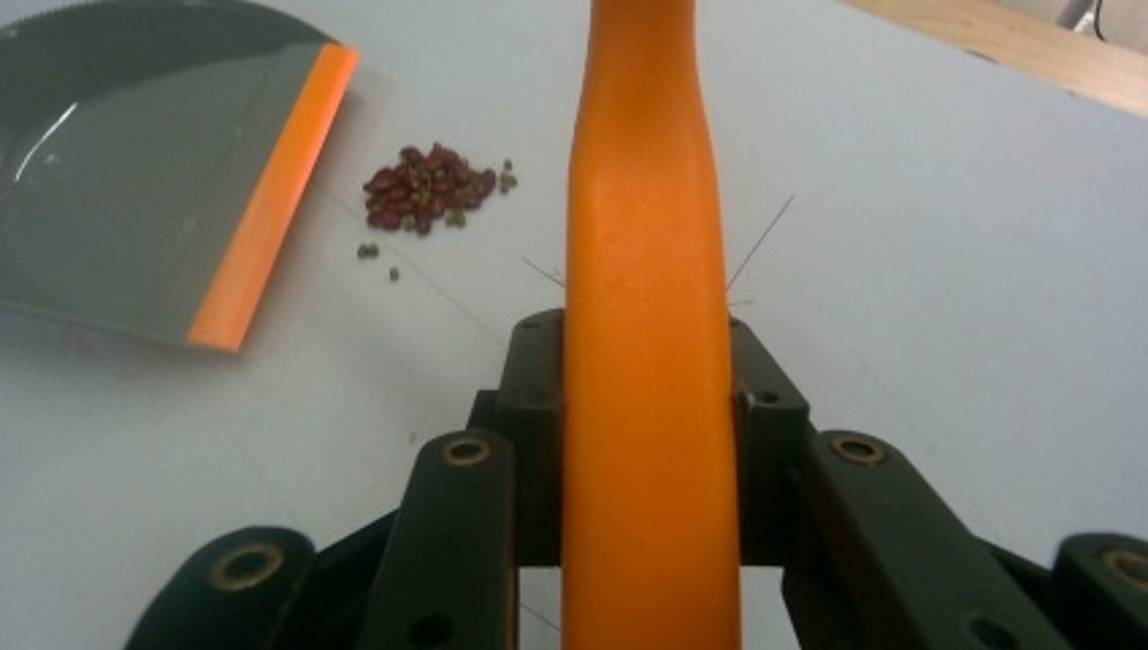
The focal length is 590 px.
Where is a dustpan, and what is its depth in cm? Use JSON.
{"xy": [123, 174], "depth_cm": 27.1}
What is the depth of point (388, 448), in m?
0.20
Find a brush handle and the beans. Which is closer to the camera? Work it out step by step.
Brush handle: at (648, 272), depth ≈ 8.4 cm
Beans: at (426, 185), depth ≈ 26.8 cm
Depths: 8.4 < 26.8
Closer: brush handle
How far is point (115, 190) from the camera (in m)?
0.27
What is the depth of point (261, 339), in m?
0.23
